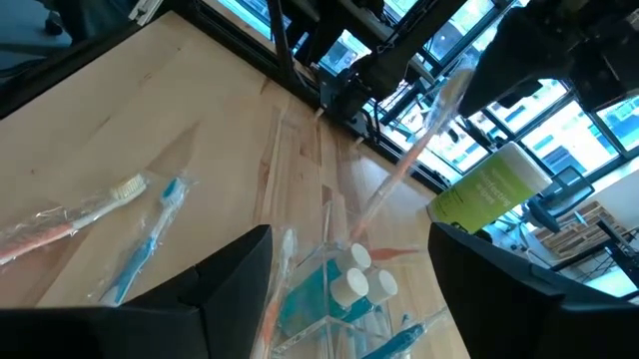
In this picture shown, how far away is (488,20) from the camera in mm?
3328

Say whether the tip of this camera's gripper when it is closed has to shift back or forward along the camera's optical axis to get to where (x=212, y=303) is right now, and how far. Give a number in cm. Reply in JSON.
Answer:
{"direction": "back", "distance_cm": 4.9}

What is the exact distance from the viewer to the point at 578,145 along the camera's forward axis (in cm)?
366.8

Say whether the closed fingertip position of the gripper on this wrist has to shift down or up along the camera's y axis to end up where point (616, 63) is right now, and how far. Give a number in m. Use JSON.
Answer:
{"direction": "up", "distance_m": 0.106}

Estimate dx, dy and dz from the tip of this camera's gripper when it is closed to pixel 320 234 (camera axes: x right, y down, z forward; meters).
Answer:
(-0.016, 0.050, 0.293)

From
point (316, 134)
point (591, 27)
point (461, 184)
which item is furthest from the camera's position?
point (461, 184)

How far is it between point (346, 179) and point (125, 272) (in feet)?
1.202

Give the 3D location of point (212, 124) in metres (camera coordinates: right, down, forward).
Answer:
(-0.142, -0.069, 0.404)

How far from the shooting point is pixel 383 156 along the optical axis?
717 mm

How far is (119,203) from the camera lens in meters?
0.254

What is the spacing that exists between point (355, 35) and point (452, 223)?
25.30 inches

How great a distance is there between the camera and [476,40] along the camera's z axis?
3411mm

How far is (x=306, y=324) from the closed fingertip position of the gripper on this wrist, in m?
0.174

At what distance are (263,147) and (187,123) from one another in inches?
4.08

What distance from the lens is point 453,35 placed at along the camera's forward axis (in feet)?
11.428

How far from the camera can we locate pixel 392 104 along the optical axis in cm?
293.7

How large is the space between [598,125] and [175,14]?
445.6 centimetres

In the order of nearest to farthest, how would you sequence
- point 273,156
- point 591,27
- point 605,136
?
point 591,27 → point 273,156 → point 605,136

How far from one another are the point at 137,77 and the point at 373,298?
350 mm

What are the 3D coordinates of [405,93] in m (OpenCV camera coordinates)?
(0.710, -0.764, 2.868)

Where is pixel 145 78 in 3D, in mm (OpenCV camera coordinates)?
(-212, -119, 377)

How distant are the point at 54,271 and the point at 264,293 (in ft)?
0.619

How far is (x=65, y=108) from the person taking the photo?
28.4cm

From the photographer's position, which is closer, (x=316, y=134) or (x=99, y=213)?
(x=99, y=213)

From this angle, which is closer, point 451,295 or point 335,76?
point 451,295

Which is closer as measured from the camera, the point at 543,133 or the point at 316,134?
the point at 316,134

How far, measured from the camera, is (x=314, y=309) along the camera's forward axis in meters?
0.252
